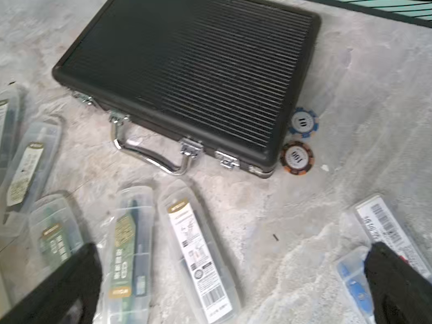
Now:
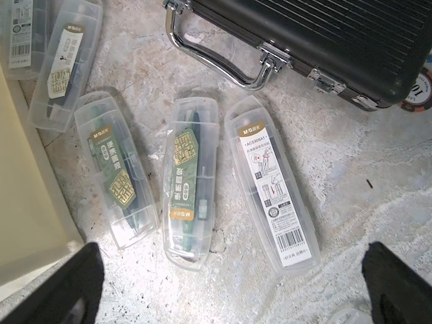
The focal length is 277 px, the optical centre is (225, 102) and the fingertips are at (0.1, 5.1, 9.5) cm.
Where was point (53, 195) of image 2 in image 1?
out of view
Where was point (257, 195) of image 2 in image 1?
[184, 261]
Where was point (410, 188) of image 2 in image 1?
[306, 235]
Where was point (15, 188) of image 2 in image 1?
out of view
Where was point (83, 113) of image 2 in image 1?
[37, 215]
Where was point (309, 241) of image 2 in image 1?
[230, 296]
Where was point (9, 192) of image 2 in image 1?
out of view
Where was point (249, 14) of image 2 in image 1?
[169, 120]
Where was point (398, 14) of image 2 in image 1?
[263, 109]
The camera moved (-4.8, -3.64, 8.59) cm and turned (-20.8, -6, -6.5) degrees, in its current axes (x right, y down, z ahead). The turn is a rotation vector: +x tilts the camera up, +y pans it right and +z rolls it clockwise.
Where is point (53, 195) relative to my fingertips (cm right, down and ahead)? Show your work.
Match in image 1: out of view, so can't triangulate
Estimated depth ~ 26.4 cm
Right of the camera ~ -16.5 cm
Down from the camera ~ 8.3 cm
From the fingertips = (right, down, depth) - fingertips = (-16.5, 8.3, 26.4) - (0.1, 5.1, 9.5) = (-16.6, 3.2, 16.9) cm
Would the fingertips close on that exact spot? no
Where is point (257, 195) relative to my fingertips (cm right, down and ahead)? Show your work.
Match in image 1: (184, 261)
Lens distortion: small, but non-square pixels can throw off triangulation
Estimated depth ~ 24.0 cm
Right of the camera ~ 2.8 cm
Down from the camera ~ 7.5 cm
From the fingertips = (right, down, depth) - fingertips = (2.8, 7.5, 24.0) - (0.1, 5.1, 9.5) = (2.7, 2.4, 14.5) cm
Would the fingertips close on that exact spot? no
